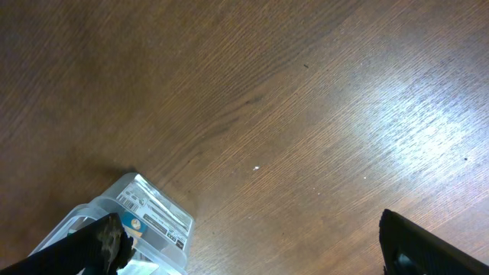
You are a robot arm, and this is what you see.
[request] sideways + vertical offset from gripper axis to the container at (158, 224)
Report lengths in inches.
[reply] 3.6 in left, 5.0 in down.
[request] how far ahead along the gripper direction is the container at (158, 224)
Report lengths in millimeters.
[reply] Approx. 133 mm.
